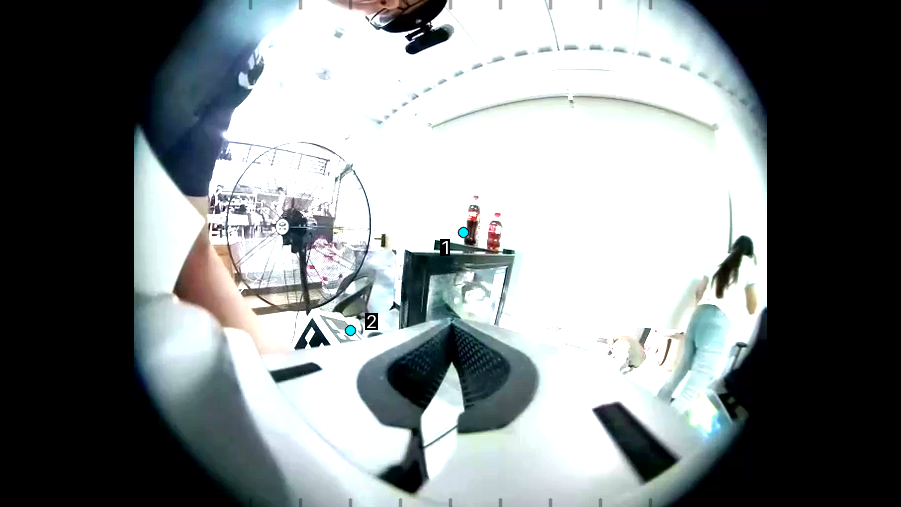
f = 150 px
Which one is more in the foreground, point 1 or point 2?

point 2

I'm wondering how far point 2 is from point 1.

~1.41 meters

